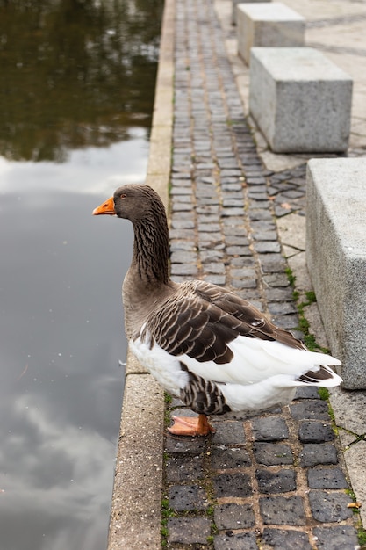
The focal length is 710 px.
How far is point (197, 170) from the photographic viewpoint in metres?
7.99

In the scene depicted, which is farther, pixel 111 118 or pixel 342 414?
pixel 111 118

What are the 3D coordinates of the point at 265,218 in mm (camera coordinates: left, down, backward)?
(-783, -538, -6754)

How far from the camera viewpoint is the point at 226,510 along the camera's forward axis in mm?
3553

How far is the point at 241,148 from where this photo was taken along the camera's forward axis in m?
8.55

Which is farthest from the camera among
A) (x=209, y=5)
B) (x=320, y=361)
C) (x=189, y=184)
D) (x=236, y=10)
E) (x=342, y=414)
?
(x=209, y=5)

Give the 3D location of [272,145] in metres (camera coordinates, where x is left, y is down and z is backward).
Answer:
(-1.04, -1.50, -8.23)

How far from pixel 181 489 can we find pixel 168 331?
82 cm

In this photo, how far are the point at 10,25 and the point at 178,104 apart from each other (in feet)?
25.5

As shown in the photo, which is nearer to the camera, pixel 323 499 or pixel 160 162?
pixel 323 499

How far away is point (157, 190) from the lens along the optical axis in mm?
7270

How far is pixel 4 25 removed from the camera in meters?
16.2

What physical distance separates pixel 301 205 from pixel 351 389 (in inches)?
117

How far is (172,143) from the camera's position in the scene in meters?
8.82

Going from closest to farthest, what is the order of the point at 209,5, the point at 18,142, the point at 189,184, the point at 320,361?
the point at 320,361 < the point at 189,184 < the point at 18,142 < the point at 209,5

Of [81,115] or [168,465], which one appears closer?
[168,465]

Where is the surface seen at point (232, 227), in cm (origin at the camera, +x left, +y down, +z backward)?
(-46, -44, -662)

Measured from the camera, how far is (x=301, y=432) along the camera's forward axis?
4066mm

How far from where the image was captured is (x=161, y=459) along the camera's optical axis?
3916mm

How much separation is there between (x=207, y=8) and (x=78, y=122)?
32.0ft

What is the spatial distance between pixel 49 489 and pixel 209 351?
1.27 metres

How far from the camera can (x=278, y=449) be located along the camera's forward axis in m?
3.97

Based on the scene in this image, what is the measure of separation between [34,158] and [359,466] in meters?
6.22
